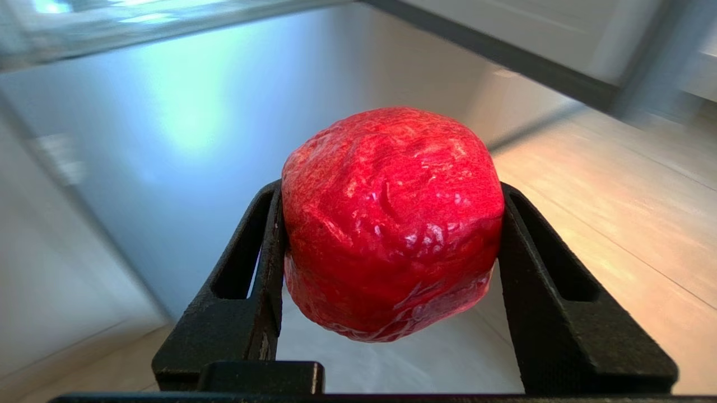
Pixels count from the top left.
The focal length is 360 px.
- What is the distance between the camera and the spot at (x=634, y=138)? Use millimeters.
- It's about 1737 mm away.
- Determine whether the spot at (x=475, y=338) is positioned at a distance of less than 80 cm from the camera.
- No
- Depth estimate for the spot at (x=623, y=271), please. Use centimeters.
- Roughly 122 cm from the viewpoint.
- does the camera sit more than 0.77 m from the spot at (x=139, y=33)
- No
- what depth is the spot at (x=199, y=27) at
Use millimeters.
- Around 610 mm.
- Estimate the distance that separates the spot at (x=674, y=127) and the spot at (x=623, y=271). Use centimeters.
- It comes to 106 cm.
